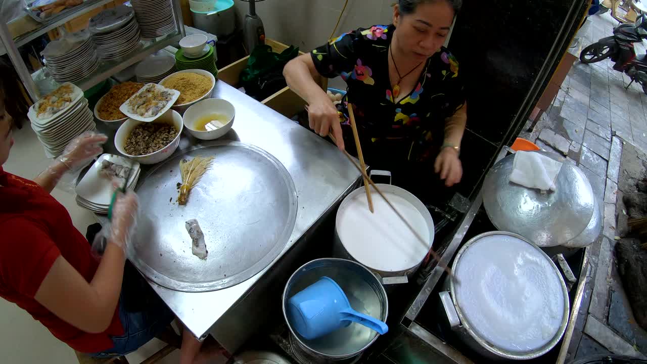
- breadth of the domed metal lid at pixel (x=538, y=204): 0.38 metres
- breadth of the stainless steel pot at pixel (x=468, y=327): 0.36 metres
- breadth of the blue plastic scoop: 0.16 metres
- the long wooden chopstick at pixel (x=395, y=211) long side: 0.61 metres
